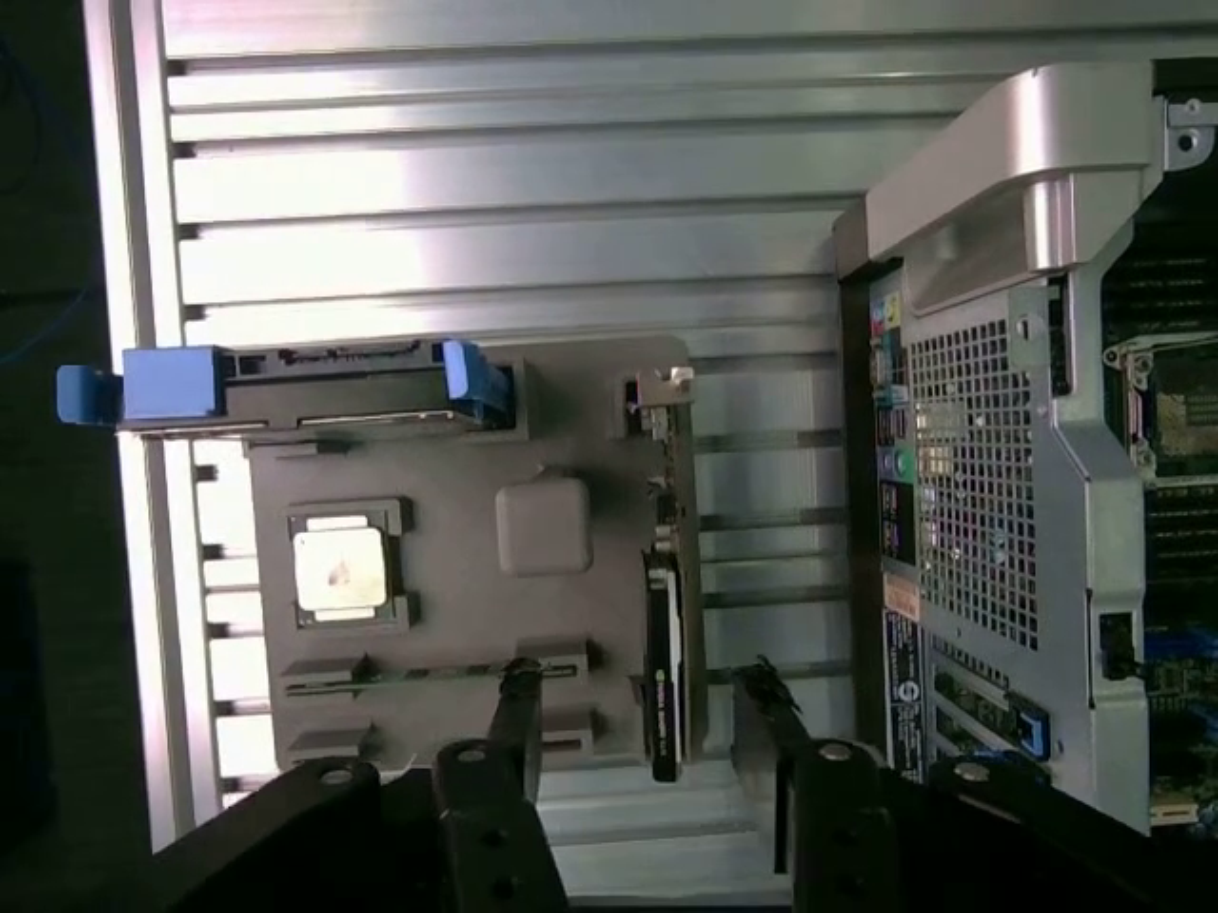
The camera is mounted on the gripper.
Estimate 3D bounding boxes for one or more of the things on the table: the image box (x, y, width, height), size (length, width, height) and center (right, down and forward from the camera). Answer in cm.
- silver computer case: [835, 63, 377, 766]; [25.2, 5.8, 16.9]; [14.6, 1.3, 29.9] cm

